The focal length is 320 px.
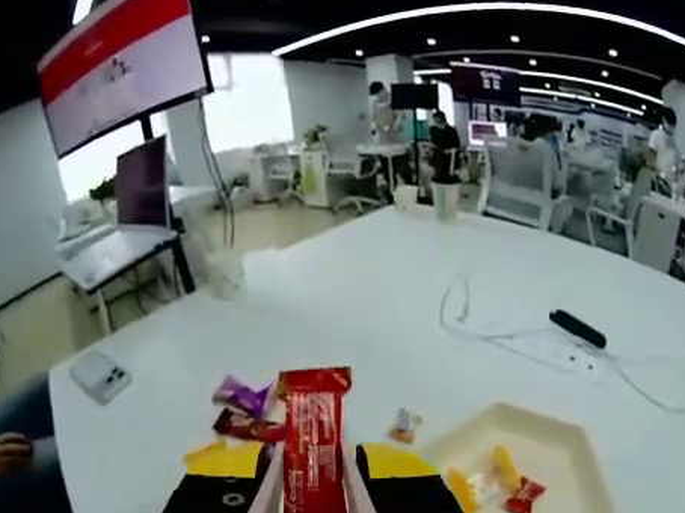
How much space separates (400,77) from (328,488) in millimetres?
6494

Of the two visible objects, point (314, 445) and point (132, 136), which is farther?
point (132, 136)

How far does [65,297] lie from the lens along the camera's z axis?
242.0cm

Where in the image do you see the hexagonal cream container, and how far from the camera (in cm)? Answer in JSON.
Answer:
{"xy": [551, 485], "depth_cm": 19.9}

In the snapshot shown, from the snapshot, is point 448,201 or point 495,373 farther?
point 448,201

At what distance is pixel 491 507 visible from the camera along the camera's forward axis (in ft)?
0.647

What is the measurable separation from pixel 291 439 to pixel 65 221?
2.809 m

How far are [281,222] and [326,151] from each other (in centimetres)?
100.8

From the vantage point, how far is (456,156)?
3.971 meters

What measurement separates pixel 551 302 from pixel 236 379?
552mm

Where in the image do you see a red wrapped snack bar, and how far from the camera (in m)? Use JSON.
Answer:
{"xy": [313, 450], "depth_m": 0.112}

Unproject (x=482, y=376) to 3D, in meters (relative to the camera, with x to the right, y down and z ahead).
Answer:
(0.183, 0.148, 0.363)

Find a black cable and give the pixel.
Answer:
[488, 337]

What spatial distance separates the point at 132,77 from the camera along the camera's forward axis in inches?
19.98

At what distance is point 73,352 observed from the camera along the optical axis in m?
1.602

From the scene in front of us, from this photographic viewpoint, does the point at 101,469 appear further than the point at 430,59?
No

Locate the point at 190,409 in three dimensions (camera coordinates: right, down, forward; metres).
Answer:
(-0.190, 0.191, 0.337)

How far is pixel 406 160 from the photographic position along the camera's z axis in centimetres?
401.8

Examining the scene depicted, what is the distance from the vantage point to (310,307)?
0.548 meters

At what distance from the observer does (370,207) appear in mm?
3863
